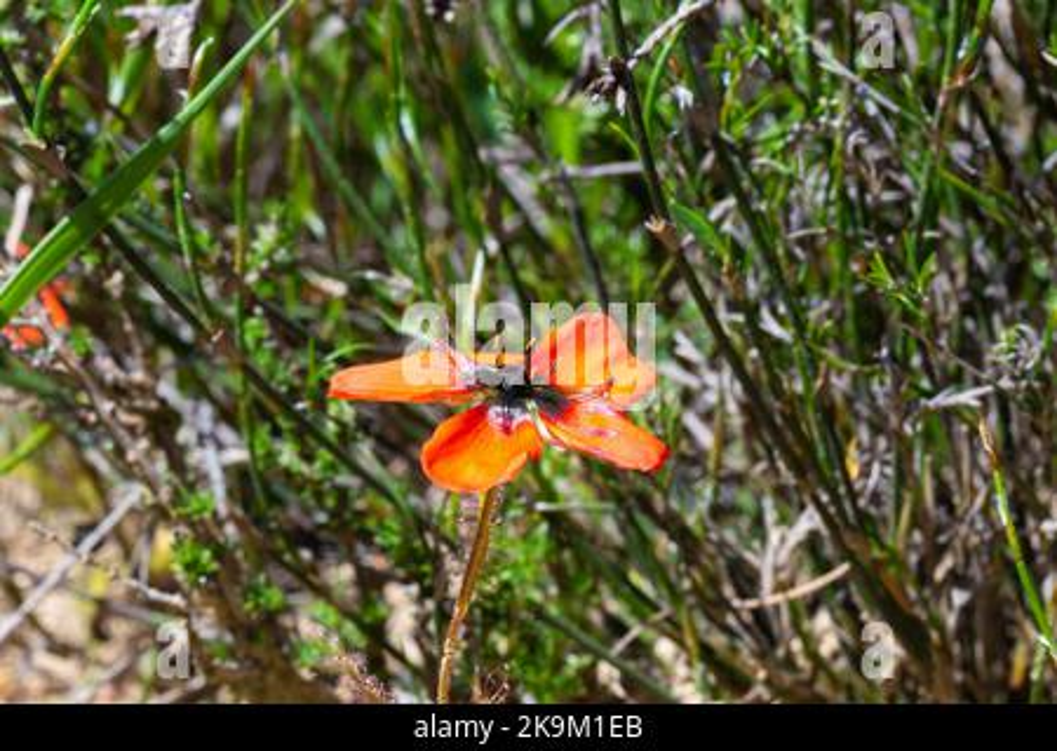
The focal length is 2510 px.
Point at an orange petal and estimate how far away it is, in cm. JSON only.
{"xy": [407, 379], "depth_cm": 37.4}
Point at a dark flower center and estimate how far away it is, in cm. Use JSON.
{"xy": [517, 395], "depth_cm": 37.8}
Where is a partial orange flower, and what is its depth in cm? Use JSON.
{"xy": [520, 402], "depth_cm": 37.7}
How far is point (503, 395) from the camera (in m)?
0.377
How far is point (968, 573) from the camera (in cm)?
47.7
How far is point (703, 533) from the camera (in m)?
0.486
